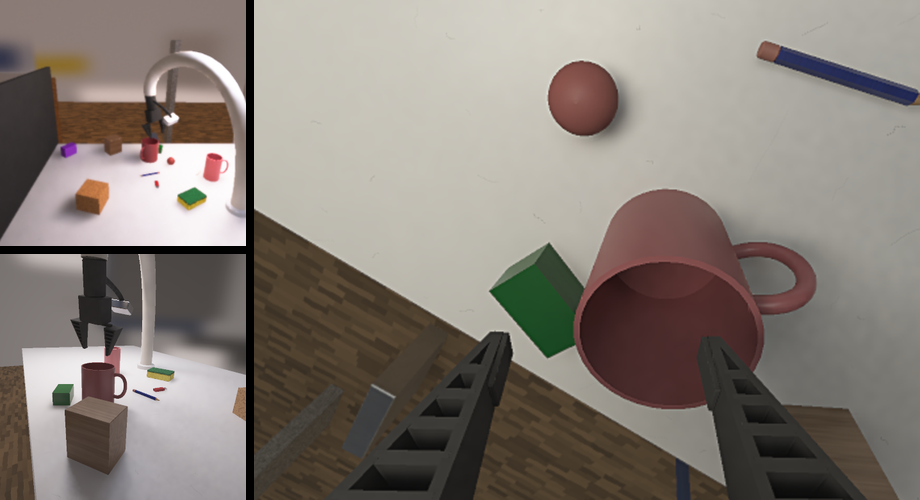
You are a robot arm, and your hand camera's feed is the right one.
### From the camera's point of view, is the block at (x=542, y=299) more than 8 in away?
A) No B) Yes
B) Yes

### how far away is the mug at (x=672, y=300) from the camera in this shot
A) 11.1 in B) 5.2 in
A) 11.1 in

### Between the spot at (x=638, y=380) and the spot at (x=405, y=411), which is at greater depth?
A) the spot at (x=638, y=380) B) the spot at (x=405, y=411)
B) the spot at (x=405, y=411)

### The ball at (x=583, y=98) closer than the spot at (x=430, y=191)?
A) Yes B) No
A) Yes

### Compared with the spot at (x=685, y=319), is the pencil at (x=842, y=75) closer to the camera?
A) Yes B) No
A) Yes

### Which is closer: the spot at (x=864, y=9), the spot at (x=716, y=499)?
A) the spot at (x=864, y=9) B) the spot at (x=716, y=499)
A) the spot at (x=864, y=9)

